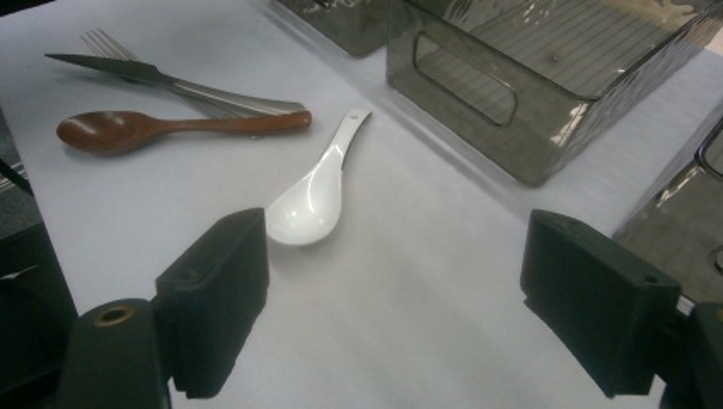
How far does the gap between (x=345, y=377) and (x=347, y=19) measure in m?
0.265

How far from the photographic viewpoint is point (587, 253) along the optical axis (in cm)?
7.7

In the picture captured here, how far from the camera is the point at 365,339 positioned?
195mm

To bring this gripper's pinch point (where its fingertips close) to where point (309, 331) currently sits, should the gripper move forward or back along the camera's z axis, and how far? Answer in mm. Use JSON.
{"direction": "forward", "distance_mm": 86}

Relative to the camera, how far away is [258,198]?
24.7 cm

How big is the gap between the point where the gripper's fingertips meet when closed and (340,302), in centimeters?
10.7

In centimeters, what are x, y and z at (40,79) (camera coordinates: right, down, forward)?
(-28.0, -10.9, 32.1)

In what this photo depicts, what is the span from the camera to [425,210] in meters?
0.238

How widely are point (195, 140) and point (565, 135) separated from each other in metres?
0.248

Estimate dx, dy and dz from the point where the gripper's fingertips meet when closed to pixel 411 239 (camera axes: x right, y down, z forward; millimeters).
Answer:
(22, 15, 115)

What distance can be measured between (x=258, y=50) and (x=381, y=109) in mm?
137

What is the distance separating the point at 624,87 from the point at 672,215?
79 millimetres

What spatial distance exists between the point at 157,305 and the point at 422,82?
0.802 feet

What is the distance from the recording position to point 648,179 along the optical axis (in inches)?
9.75

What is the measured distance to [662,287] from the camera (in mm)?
65

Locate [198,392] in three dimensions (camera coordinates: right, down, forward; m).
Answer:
(-0.031, 0.035, 0.069)

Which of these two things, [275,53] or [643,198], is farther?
[275,53]

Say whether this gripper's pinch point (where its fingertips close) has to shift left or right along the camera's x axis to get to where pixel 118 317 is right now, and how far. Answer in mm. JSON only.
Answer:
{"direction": "left", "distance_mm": 49}

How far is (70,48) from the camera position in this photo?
1.129 ft

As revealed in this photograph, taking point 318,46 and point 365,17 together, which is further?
point 318,46

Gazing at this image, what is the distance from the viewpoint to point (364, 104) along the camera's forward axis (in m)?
0.295

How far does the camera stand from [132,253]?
227 millimetres

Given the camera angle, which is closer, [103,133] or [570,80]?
[103,133]

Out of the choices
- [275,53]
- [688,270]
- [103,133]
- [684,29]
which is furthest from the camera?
[275,53]

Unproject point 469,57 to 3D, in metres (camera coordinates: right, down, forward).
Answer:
(0.064, -0.087, 0.218)

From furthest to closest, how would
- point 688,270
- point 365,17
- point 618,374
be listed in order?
point 365,17, point 688,270, point 618,374

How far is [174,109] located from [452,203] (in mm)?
229
